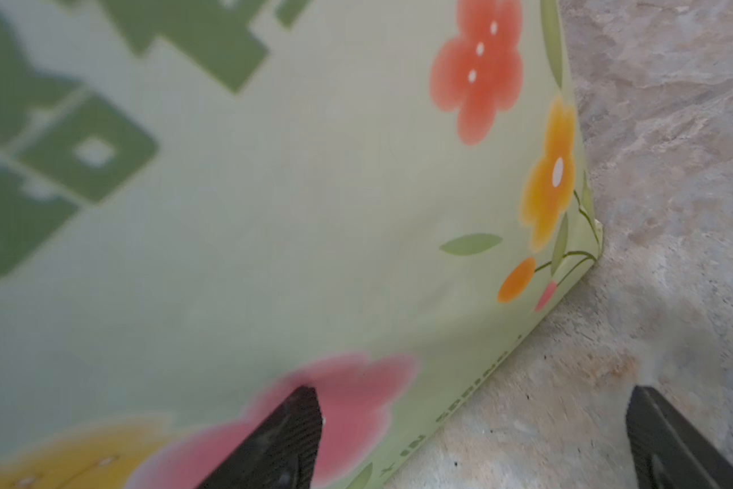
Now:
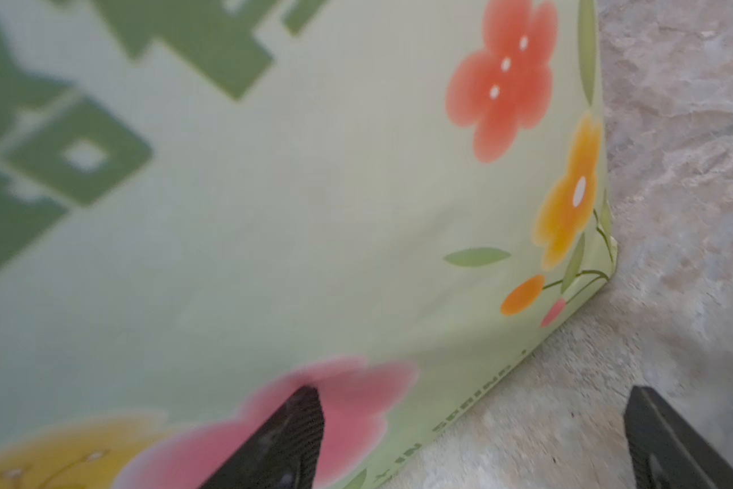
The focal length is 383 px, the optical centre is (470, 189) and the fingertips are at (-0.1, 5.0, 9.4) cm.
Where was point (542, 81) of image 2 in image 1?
[514, 64]
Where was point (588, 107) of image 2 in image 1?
[558, 90]
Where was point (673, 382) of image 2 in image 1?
[635, 325]
